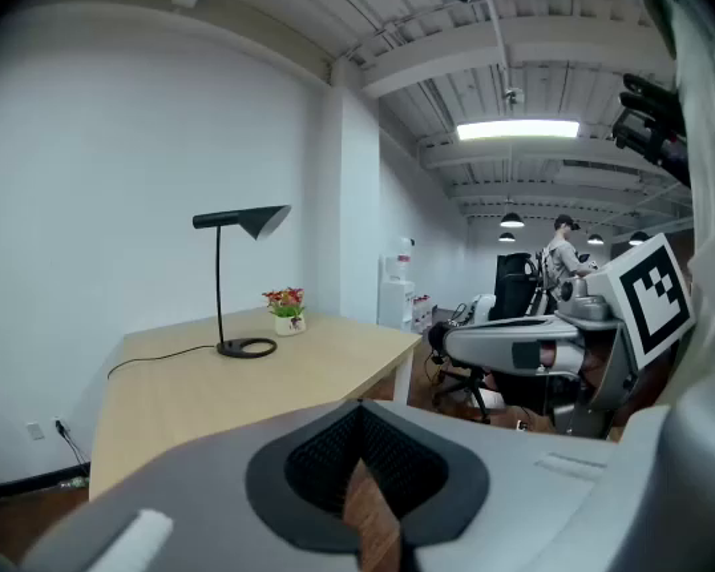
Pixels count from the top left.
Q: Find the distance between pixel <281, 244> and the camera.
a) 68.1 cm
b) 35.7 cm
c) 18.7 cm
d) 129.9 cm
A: d)
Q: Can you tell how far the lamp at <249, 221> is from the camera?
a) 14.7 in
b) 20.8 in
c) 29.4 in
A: b)
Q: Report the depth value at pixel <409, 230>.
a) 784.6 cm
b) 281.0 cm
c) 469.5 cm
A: b)
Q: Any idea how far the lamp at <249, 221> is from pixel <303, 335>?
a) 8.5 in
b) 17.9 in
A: b)
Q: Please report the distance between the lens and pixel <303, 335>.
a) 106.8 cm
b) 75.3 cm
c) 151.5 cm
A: b)
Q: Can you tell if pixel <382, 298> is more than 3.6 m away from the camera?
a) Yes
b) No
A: b)
